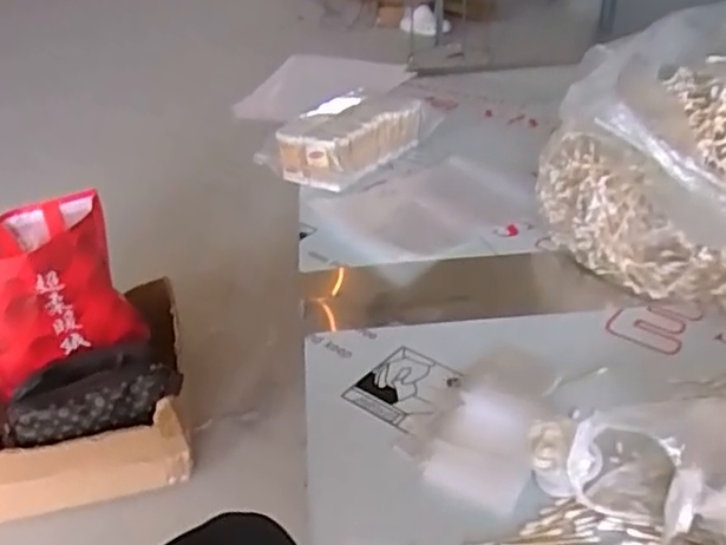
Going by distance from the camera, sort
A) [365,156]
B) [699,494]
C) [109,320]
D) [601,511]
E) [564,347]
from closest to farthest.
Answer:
[699,494]
[601,511]
[564,347]
[365,156]
[109,320]

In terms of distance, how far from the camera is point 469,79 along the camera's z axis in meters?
1.358

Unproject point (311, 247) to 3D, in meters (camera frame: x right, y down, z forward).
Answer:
(-0.064, -0.031, 0.915)

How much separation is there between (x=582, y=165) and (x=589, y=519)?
404 mm

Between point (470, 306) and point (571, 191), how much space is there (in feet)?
0.581

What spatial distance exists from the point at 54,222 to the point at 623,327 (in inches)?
36.63

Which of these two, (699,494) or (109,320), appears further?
(109,320)

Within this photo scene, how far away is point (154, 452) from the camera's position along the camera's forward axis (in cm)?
111.9

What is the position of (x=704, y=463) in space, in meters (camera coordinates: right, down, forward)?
(0.213, 0.119, 0.483)

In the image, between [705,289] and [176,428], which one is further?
[176,428]

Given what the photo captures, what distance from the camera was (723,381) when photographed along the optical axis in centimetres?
65.6

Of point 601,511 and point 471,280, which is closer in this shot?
point 601,511

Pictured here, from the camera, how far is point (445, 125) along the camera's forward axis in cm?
126.9

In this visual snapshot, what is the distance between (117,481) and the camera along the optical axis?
112.2 centimetres

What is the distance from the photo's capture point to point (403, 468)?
1.931 feet

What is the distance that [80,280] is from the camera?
1132 mm

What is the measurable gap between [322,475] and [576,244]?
39.8 cm

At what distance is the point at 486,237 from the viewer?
0.907 metres

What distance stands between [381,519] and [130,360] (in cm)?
71.2

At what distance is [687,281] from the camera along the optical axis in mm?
753

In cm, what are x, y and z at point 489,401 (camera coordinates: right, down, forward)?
(10.3, 10.5, 62.3)

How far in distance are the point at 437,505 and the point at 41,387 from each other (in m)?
0.759

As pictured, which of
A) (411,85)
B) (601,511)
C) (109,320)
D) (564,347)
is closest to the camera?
(601,511)
